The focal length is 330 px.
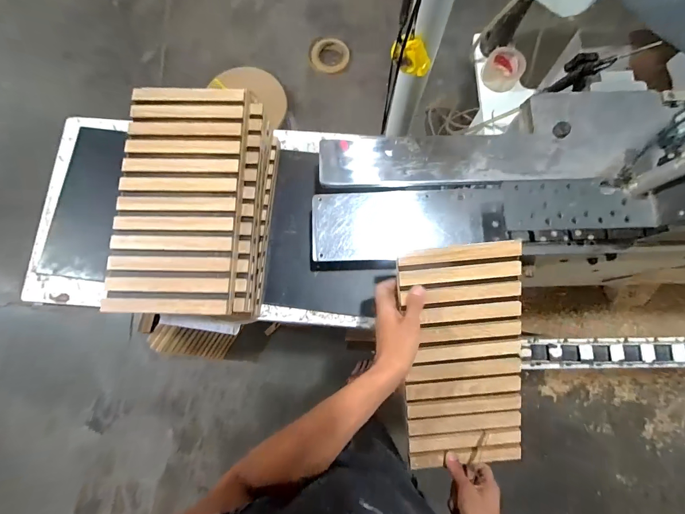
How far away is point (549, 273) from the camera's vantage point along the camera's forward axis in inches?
43.11

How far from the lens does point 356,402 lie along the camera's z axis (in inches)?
16.58

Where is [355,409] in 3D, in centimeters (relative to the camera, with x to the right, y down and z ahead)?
(1.7, 19.2, 42.0)

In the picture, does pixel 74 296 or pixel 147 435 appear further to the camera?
pixel 147 435

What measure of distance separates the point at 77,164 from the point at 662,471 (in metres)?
2.236

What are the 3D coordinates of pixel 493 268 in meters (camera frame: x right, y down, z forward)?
(0.228, 0.017, 0.504)

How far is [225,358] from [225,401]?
17.3cm

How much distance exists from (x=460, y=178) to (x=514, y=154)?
111mm

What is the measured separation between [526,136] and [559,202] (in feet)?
0.524

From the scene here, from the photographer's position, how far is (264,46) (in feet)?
6.258

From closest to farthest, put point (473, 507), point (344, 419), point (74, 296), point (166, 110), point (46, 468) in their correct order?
point (344, 419) < point (473, 507) < point (166, 110) < point (74, 296) < point (46, 468)

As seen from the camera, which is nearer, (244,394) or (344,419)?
(344,419)

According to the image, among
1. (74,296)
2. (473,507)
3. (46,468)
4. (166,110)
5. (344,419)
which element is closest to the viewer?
(344,419)

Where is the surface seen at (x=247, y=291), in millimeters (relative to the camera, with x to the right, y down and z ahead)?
(-153, 56, 537)

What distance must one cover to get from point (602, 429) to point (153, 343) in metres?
1.768

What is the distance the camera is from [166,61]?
68.67 inches

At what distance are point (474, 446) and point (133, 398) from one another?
4.697 ft

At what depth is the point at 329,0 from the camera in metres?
1.973

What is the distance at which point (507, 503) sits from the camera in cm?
135.9

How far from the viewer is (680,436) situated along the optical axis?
1.352 m

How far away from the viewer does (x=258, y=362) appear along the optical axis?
4.546 feet

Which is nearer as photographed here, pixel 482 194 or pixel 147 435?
pixel 482 194

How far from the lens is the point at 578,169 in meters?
0.586
